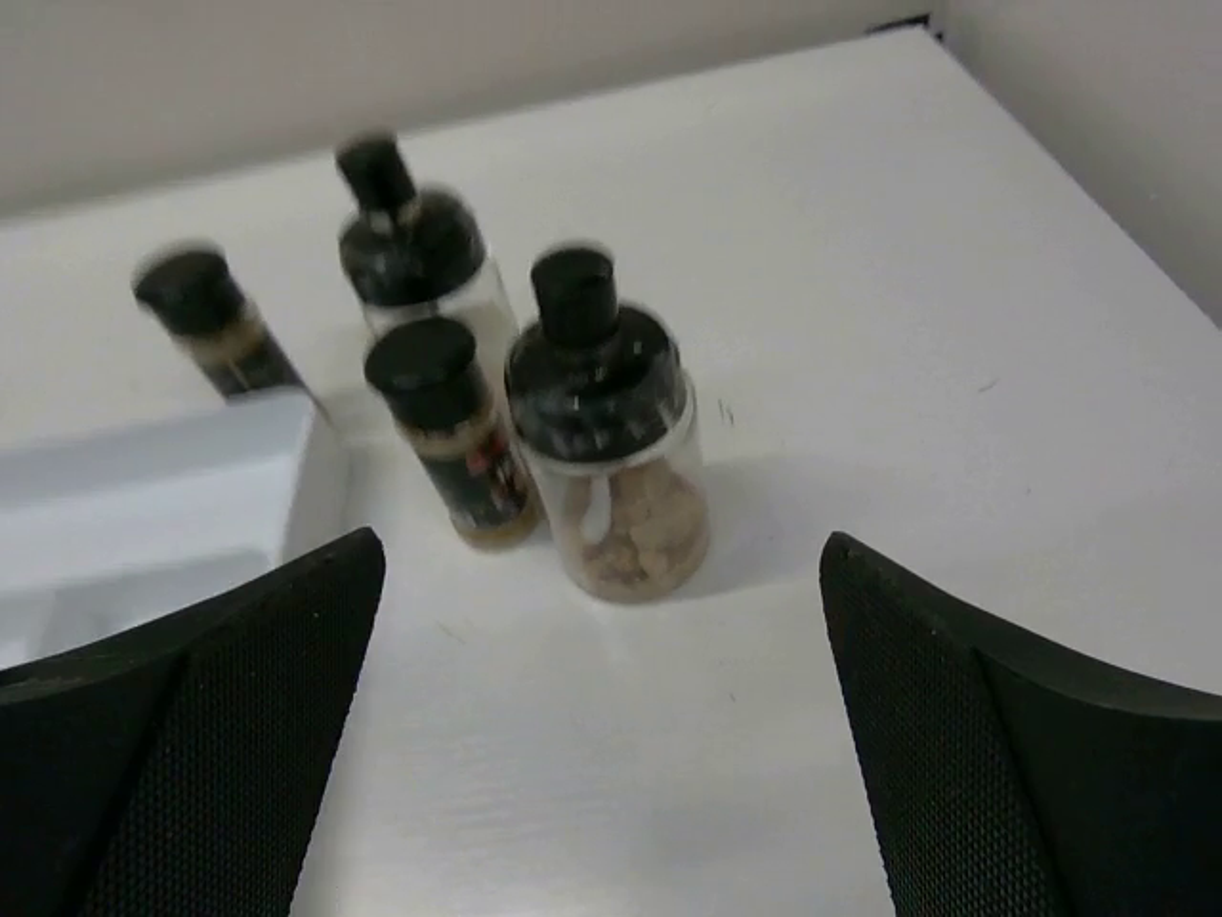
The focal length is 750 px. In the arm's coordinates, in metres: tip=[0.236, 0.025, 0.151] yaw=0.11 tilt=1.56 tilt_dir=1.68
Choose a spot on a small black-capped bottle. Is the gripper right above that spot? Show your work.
Small black-capped bottle: pixel (422, 367)
Going straight down, the gripper lands at: (687, 768)
Offset right in the picture ~ -0.072 m
Offset up in the picture ~ 0.104 m
Picture right, in the arm's axes = (cos(yaw), sin(yaw)) = (cos(0.11), sin(0.11)) = (0.994, 0.110)
Picture up, in the arm's axes = (-sin(yaw), cos(yaw)) = (-0.110, 0.994)
Move = offset right * picture right + offset up * picture up = -0.072 * (0.994, 0.110) + 0.104 * (-0.110, 0.994) = (-0.083, 0.095) m
New position = tip + move = (0.236, 0.025) + (-0.083, 0.095) = (0.153, 0.120) m
Length of the move = sqrt((-0.083)**2 + 0.095**2) = 0.126 m
Lined up (within 0.02 m)? 0.126 >= 0.02, so no
